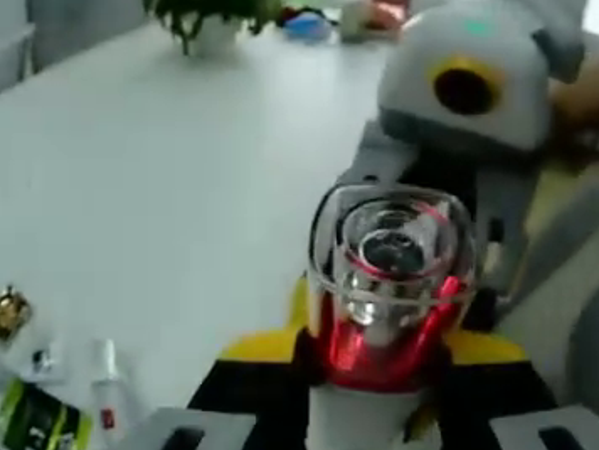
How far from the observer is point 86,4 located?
224.8 centimetres

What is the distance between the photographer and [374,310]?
0.086m

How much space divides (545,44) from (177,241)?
0.362 metres

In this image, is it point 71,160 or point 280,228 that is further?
point 71,160

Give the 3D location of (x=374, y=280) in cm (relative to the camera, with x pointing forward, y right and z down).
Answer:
(8.3, 1.7, 1.3)

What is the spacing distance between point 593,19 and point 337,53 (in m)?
2.103

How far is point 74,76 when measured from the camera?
803 mm

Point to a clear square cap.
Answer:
[389, 287]

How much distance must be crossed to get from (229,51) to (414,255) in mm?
1006

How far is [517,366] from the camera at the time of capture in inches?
2.99

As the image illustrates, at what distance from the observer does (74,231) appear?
37.1 centimetres

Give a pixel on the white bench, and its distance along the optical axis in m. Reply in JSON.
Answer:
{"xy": [128, 152], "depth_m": 0.503}

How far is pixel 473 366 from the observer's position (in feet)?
0.268

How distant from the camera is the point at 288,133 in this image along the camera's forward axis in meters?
0.554

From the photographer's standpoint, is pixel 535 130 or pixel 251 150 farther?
pixel 251 150

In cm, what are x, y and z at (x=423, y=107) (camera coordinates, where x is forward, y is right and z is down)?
(13.3, 4.9, -4.7)

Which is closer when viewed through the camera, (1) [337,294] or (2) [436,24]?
(1) [337,294]

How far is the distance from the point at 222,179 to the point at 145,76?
50.9 centimetres

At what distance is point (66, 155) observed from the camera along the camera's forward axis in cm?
49.2
